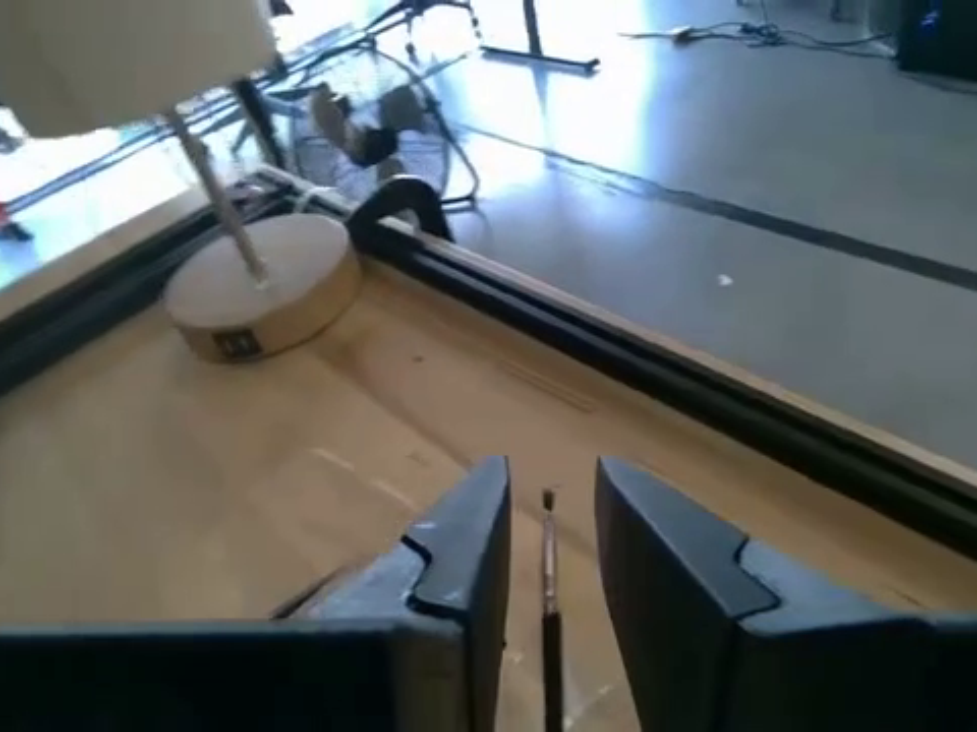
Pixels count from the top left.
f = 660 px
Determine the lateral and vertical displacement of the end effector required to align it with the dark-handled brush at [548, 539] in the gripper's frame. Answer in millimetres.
You'd move 12 millimetres right and 126 millimetres down.
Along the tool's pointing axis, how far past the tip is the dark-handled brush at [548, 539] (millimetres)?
The dark-handled brush at [548, 539] is 163 millimetres ahead.
